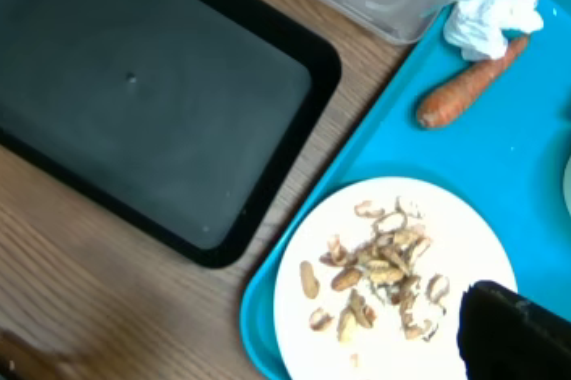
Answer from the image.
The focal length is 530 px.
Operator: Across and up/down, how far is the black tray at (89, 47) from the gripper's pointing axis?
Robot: 9.2 centimetres left, 5.7 centimetres down
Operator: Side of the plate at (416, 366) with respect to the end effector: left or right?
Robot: right
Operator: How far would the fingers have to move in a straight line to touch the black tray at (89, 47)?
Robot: 32.9 centimetres
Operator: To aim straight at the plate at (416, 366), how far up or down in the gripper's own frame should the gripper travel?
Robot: 26.1 centimetres down
